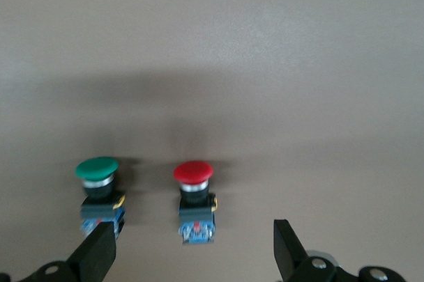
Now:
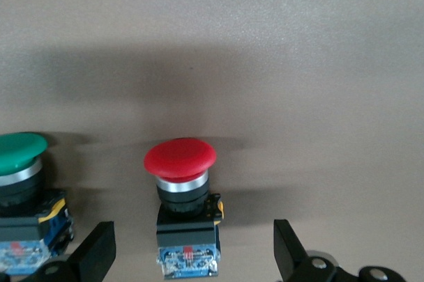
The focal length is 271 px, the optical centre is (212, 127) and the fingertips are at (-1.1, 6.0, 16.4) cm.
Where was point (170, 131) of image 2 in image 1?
[187, 157]
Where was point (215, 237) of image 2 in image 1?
[212, 218]
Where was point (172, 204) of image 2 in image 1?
[188, 198]
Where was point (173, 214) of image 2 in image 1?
[188, 203]
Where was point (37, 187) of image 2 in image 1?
[111, 189]
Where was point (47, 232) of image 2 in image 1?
[116, 215]
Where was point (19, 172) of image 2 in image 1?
[104, 180]
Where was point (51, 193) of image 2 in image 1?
[117, 192]
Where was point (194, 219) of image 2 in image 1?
[200, 206]
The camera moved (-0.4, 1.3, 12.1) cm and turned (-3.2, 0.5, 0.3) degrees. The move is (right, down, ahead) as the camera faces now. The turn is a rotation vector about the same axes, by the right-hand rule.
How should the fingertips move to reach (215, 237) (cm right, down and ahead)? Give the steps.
Same point in image 1: (212, 218)
Lens distortion: small
Without the rotation = (212, 218) rotated by (3.2, -0.5, -0.3) degrees = (210, 201)
Shift in y = 201 − 237 = -36 px
Pixels from centre = 201 − 127 = 74 px
Depth = (focal length × move down − pixels from centre × move ahead) / shift = (271 × 1.3 − 74 × 12.1) / (-36) = (352.3 − 895.4) / (-36) = -543.1 / (-36) = 15.1 cm
Right of the camera = (x − centre x) × depth / focal length = (215 − 212) × 15.1 / 271 = 0.2 cm
Down from the camera = (y − centre y) × depth / focal length = (237 − 127) × 15.1 / 271 = 6.1 cm
Offset = (right, down, depth) − fingertips = (0.2, 6.1, 15.1) − (-1.1, 6.0, 16.4) = (1.3, 0.1, -1.3) cm
Is that point where the fingertips would close? yes
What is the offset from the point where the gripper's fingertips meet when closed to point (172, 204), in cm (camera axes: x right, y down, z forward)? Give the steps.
Same point in image 1: (188, 198)
Lens distortion: small
Without the rotation = (188, 198) rotated by (3.2, -0.5, -0.3) degrees = (186, 182)
Shift in y = 182 − 204 = -22 px
Pixels from centre = 182 − 127 = 55 px
Depth = (focal length × move down − pixels from centre × move ahead) / shift = (271 × 1.3 − 55 × 12.1) / (-22) = (352.3 − 665.5) / (-22) = -313.2 / (-22) = 14.2 cm
Right of the camera = (x − centre x) × depth / focal length = (172 − 212) × 14.2 / 271 = -2.1 cm
Down from the camera = (y − centre y) × depth / focal length = (204 − 127) × 14.2 / 271 = 4.0 cm
Offset = (right, down, depth) − fingertips = (-2.1, 4.0, 14.2) − (-1.1, 6.0, 16.4) = (-1.0, -2.0, -2.2) cm
Is that point where the fingertips would close? no
